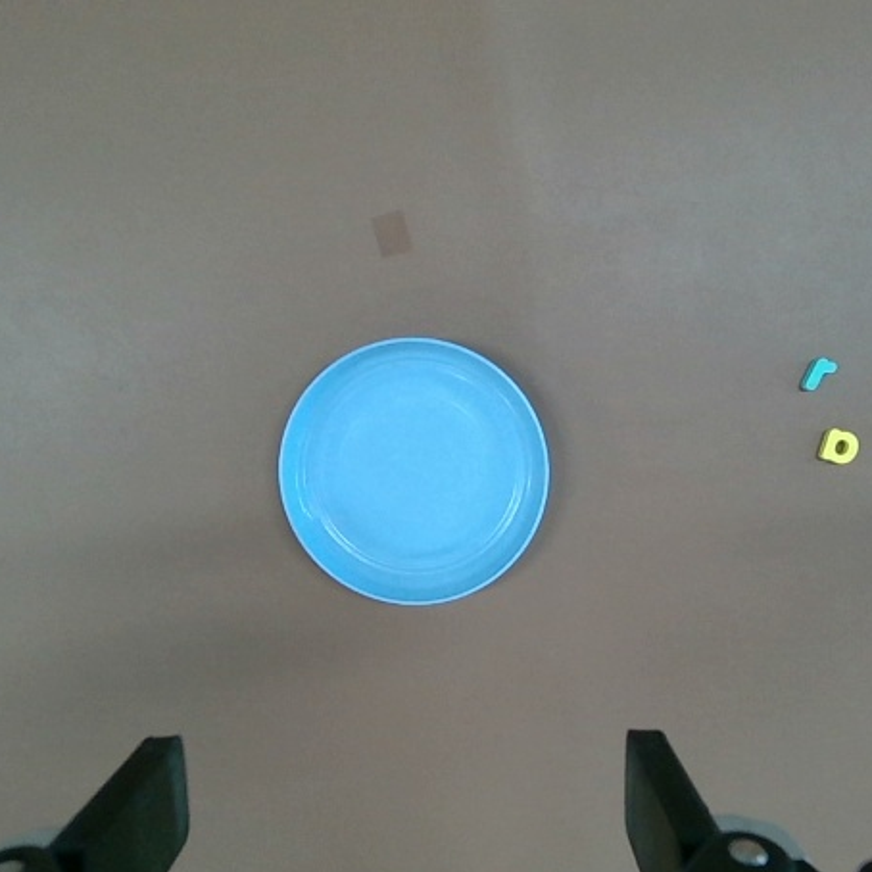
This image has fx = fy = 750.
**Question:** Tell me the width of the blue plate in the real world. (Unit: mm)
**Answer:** roughly 197 mm

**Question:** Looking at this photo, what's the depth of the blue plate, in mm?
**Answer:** roughly 561 mm

